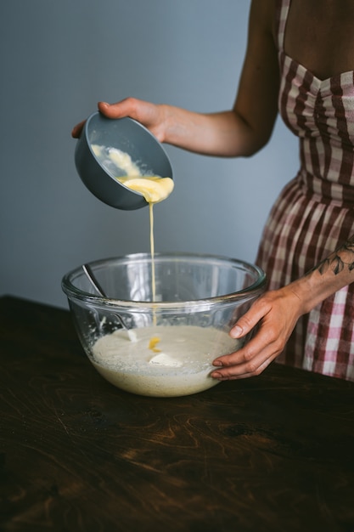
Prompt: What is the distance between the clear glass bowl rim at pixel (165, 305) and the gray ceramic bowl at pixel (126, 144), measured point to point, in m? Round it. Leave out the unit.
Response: 0.3

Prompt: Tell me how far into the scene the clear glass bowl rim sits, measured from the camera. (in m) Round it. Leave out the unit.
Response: 1.1

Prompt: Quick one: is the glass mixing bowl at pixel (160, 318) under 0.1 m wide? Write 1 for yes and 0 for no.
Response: 0

